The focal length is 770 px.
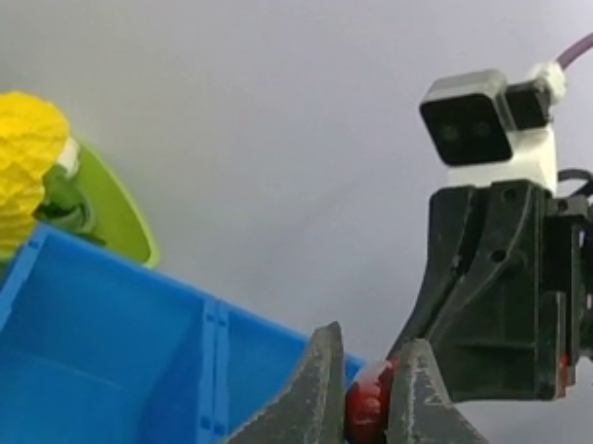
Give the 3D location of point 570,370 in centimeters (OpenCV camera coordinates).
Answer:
(12.3, 6.7, 32.7)

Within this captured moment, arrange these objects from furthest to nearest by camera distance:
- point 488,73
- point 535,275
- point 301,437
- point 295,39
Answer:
1. point 295,39
2. point 488,73
3. point 535,275
4. point 301,437

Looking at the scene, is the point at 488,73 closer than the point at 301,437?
No

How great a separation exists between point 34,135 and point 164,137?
0.267m

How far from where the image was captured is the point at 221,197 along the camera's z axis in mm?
869

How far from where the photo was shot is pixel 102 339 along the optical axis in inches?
25.98

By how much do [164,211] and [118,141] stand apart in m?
0.091

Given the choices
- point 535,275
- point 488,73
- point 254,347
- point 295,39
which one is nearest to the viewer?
point 535,275

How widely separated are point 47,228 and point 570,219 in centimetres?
42.2

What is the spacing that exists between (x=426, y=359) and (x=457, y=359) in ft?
0.636

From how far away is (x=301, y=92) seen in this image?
2.698 ft

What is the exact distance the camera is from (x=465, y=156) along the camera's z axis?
1.258ft

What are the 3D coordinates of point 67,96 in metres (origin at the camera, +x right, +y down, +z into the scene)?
(-0.245, -0.136, 0.882)

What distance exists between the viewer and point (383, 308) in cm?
85.5

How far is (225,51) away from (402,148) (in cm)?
21.2

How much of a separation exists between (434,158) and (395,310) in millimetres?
178

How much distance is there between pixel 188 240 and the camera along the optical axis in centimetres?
88.9

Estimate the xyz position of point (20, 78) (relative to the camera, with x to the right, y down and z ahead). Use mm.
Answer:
(-295, -155, 889)

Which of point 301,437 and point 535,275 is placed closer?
point 301,437

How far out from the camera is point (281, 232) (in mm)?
863

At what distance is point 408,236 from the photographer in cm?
83.2

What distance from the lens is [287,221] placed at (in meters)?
0.858

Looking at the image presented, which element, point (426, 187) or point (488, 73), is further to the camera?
point (426, 187)
